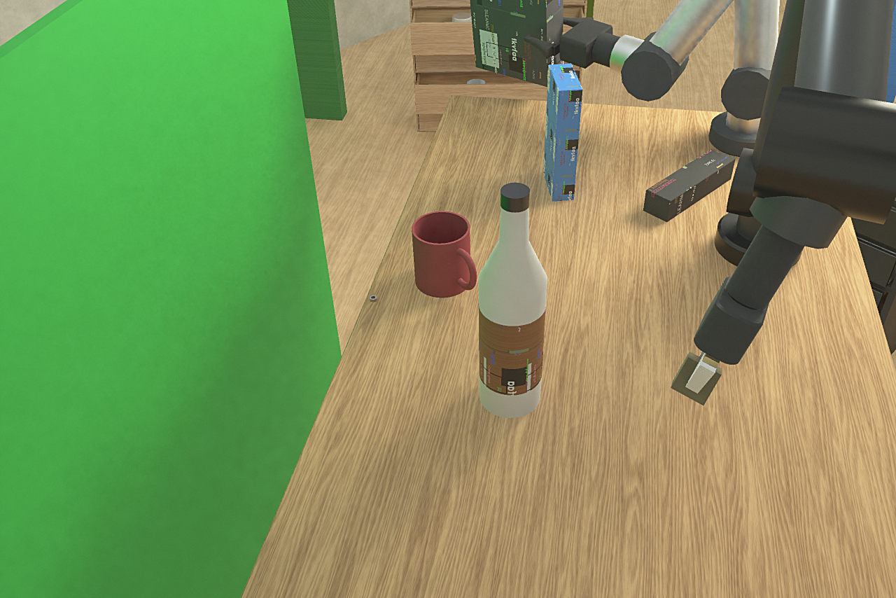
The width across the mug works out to 0.08 m.
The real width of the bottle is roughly 0.07 m.
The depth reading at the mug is 1.15 m.
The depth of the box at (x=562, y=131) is 1.29 m.
